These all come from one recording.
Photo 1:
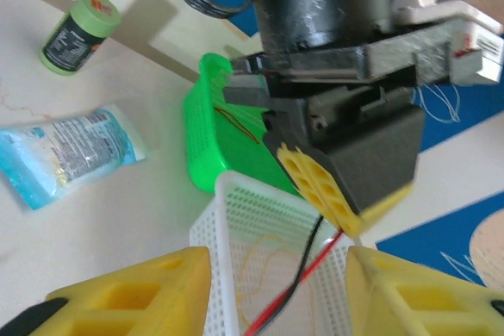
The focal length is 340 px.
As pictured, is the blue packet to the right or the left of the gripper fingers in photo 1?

left

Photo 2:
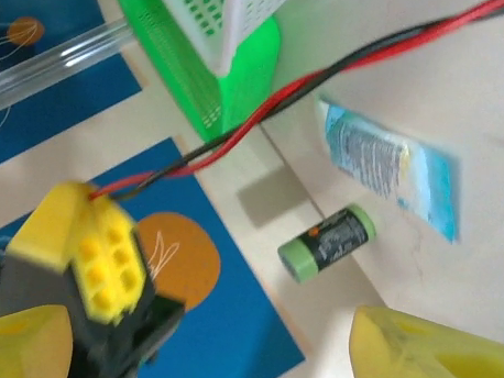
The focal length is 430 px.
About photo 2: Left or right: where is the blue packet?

right

